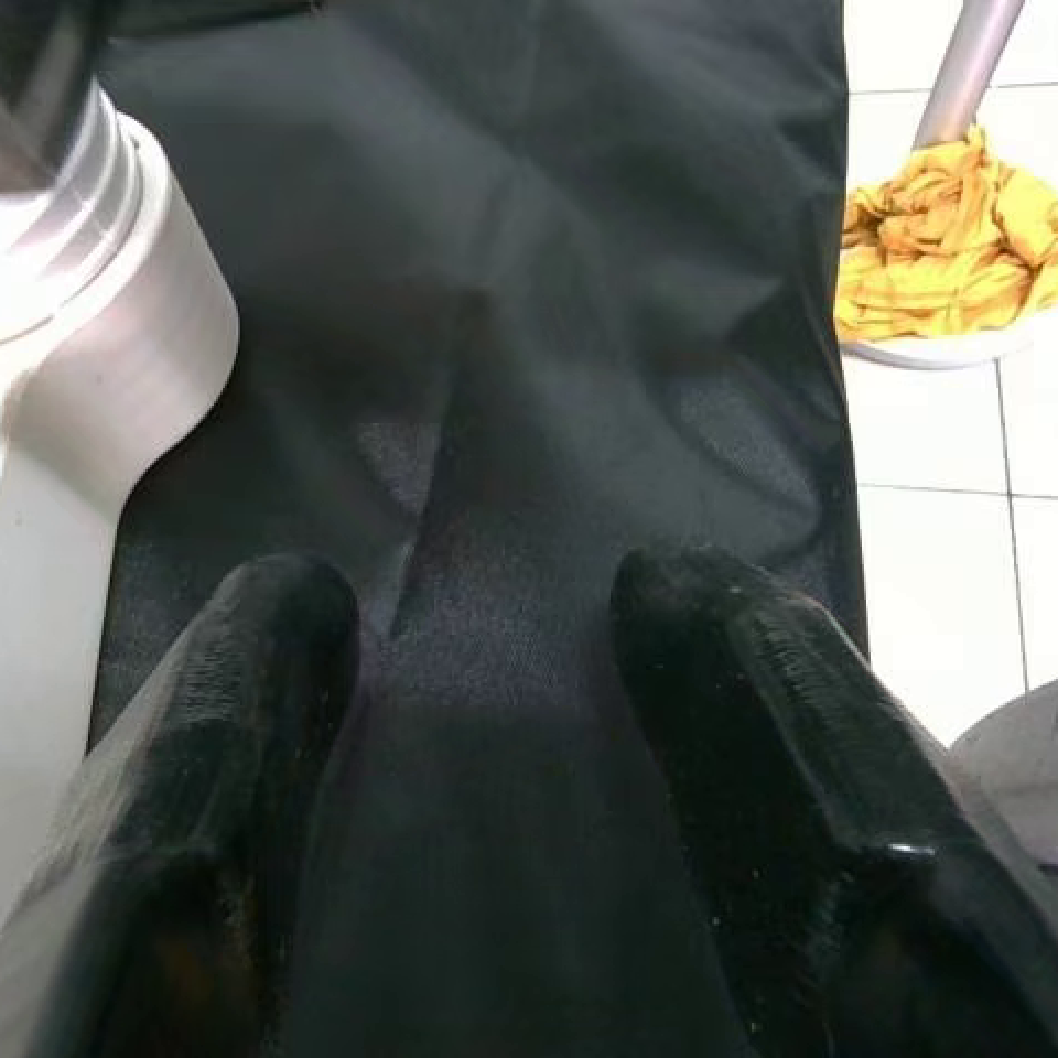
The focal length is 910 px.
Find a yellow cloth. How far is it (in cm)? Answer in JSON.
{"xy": [964, 243], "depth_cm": 86.7}
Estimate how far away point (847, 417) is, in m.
0.133
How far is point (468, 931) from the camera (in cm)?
9.9
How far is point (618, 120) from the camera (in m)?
0.166
